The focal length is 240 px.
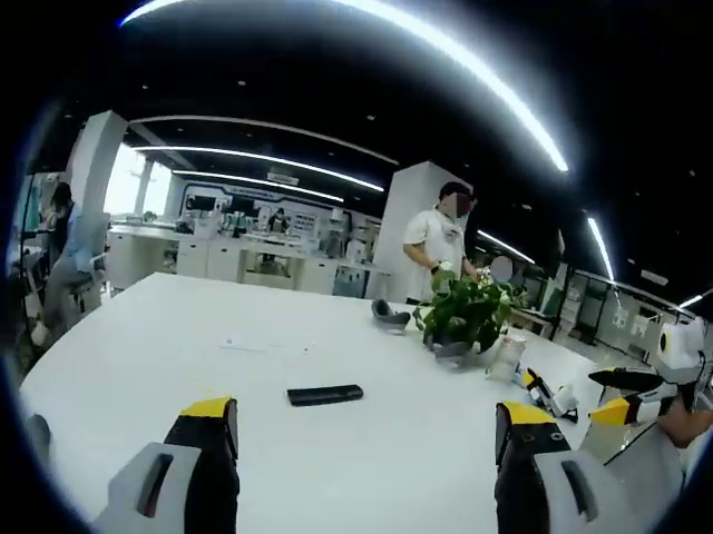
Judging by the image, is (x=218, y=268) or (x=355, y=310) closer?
(x=355, y=310)

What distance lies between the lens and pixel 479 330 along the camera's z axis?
0.70 metres

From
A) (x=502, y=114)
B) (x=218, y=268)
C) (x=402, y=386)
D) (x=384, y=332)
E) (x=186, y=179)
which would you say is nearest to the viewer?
(x=402, y=386)

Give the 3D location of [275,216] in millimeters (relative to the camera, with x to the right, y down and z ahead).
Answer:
(-2246, -1678, 5131)

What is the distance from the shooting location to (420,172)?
2.99 meters

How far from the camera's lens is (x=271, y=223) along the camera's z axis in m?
5.09

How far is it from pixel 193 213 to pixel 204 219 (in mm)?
2811

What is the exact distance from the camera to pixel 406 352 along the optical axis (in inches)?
28.27

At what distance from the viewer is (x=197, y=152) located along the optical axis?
12.001 ft

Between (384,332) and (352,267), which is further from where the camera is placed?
(352,267)

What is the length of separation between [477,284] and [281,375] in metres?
0.69

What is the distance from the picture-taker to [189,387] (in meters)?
0.30

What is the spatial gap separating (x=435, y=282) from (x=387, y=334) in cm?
25.6

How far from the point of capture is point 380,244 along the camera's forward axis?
12.651ft

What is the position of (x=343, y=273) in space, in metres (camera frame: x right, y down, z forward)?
(-0.362, -0.186, 3.258)

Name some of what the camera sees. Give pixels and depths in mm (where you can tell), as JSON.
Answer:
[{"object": "remote", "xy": [324, 395], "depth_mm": 399}, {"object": "grey headset", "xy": [390, 317], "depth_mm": 865}, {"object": "potted plant", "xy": [462, 317], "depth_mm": 739}, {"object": "white table", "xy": [145, 334]}]

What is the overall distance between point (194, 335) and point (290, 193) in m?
5.56

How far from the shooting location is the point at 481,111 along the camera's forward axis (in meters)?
1.56
